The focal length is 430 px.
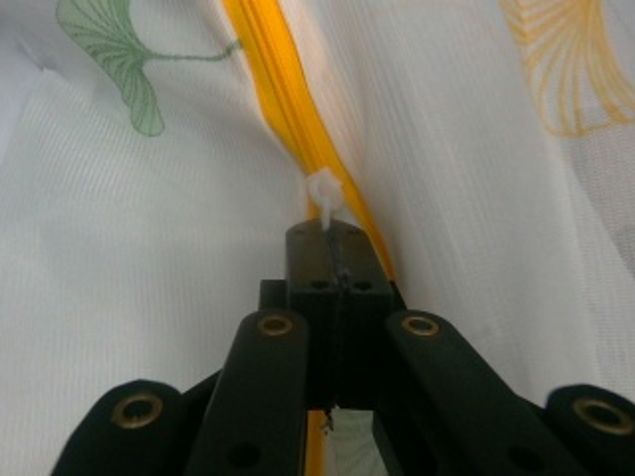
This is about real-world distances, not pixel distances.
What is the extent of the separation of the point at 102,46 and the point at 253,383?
114 millimetres

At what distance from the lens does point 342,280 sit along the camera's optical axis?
3.28 inches

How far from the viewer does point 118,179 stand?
118 millimetres

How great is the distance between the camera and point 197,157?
0.127 m

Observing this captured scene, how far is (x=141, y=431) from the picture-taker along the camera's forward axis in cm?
5.2

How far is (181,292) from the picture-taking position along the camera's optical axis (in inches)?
4.29

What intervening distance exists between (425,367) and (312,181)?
0.070 m

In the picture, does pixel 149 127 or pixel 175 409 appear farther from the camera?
pixel 149 127

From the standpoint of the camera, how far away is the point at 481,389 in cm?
6.0

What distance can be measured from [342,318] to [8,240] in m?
0.110

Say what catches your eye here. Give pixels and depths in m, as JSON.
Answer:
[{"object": "bright orange zipper", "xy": [280, 76], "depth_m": 0.114}]

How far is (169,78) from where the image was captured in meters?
0.123

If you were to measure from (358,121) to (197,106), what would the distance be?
0.048 metres

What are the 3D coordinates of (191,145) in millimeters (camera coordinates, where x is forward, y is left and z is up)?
(127, 38, 28)

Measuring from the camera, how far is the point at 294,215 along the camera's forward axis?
123 mm

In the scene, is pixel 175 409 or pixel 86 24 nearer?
pixel 175 409

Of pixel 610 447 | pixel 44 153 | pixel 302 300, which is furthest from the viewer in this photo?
pixel 44 153

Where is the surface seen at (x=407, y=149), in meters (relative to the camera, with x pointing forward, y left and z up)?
(0.116, -0.023, 0.023)
